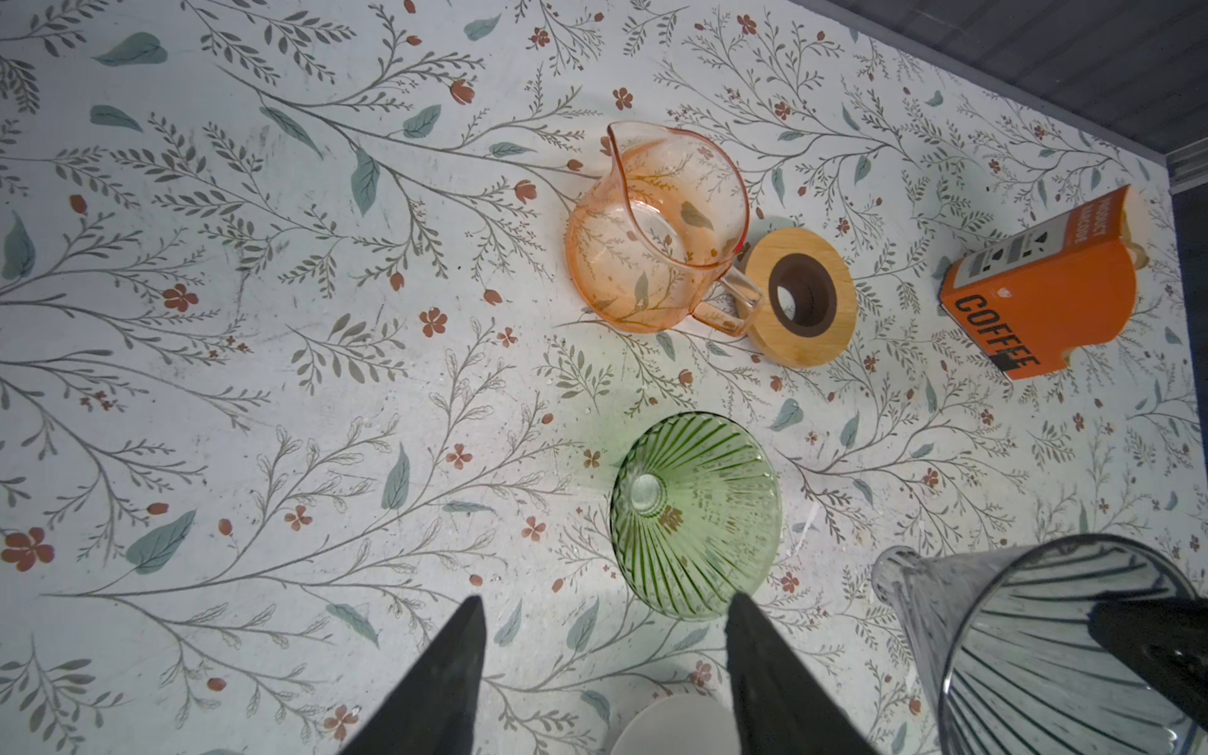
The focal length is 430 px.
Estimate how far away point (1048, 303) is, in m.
0.335
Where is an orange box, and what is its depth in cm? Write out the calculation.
Position in the image: (1042, 294)
Endpoints: (1029, 228), (1081, 345)
Size in the image = sqrt((1081 - 1029)**2 + (345 - 228)**2) = 128 px
Physical size ~ 9.7 cm
Depth = focal length * physical size / size in the image = 430 * 9.7 / 128 = 32.6 cm
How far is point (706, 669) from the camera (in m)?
0.286
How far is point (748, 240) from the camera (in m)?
0.339
